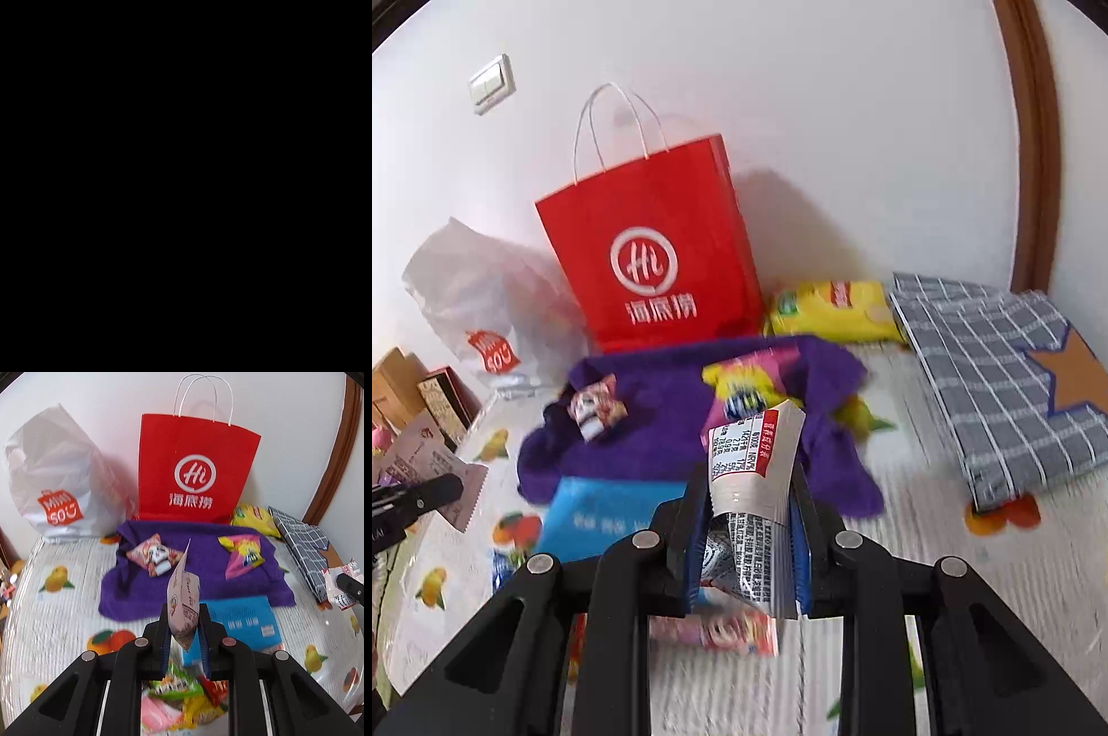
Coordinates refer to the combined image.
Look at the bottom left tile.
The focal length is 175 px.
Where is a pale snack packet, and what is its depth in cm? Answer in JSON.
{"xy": [184, 594], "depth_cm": 10.3}
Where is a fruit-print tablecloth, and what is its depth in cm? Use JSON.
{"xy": [53, 622], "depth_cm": 23.0}
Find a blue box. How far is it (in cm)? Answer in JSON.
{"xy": [246, 622], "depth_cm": 22.7}
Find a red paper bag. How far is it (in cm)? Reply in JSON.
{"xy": [195, 472], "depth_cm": 31.5}
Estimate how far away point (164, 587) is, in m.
0.315
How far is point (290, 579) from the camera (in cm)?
37.7
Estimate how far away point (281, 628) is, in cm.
29.0
